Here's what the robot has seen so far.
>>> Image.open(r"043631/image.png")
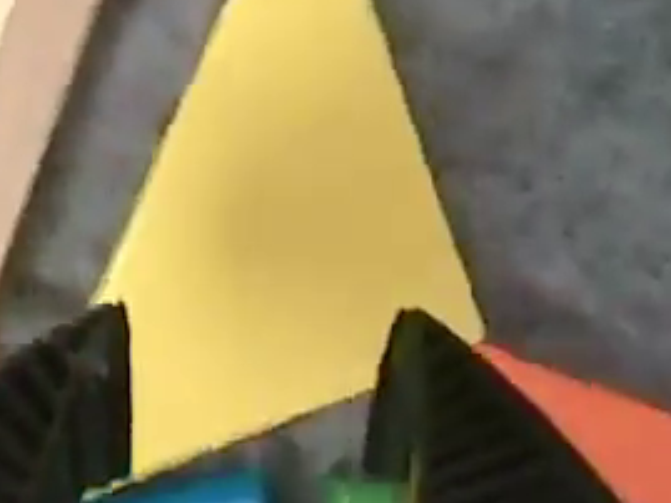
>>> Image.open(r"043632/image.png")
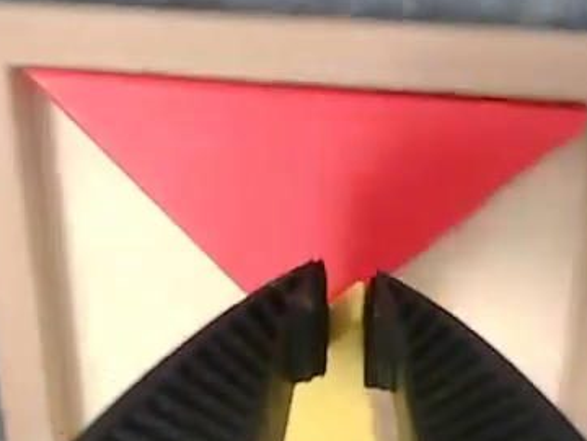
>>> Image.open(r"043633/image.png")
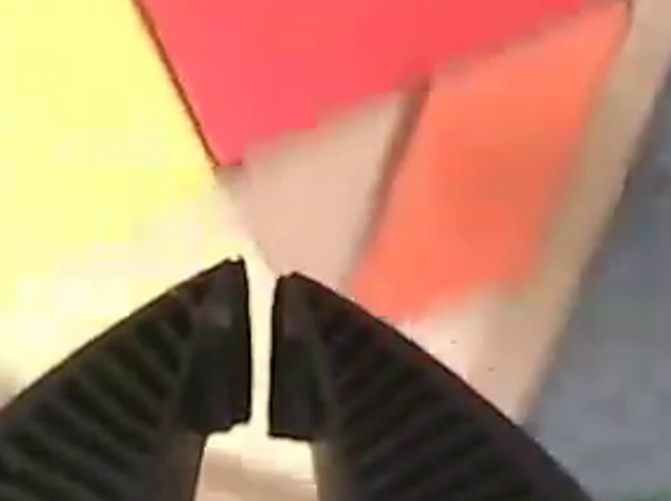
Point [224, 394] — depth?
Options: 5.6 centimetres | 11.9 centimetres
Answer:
11.9 centimetres
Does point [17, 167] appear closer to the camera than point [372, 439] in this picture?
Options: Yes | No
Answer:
No
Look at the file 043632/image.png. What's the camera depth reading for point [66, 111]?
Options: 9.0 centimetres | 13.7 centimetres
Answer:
13.7 centimetres
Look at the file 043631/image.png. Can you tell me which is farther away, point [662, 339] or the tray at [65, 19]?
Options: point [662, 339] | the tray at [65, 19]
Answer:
point [662, 339]
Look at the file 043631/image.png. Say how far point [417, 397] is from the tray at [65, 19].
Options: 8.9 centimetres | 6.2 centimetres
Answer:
6.2 centimetres
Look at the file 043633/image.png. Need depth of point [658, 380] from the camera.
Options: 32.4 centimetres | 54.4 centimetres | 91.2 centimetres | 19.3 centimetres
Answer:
19.3 centimetres
